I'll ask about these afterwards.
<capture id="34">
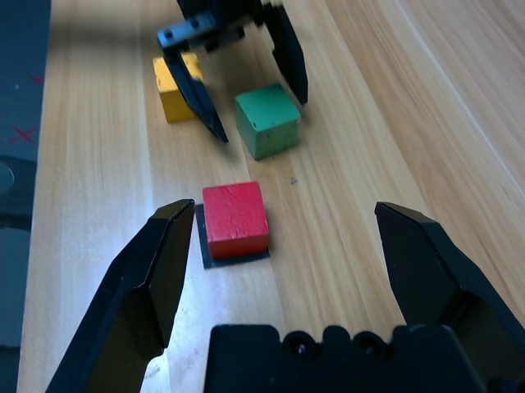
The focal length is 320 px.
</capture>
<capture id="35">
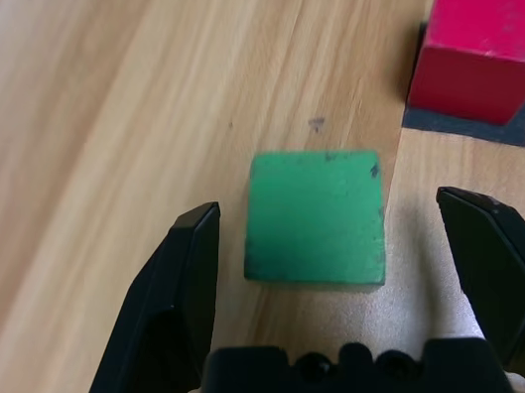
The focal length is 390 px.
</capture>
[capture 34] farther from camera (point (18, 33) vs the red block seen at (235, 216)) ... point (18, 33)
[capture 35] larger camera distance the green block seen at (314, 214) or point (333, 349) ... point (333, 349)
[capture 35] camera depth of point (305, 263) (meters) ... 0.114
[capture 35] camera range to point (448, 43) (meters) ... 0.132
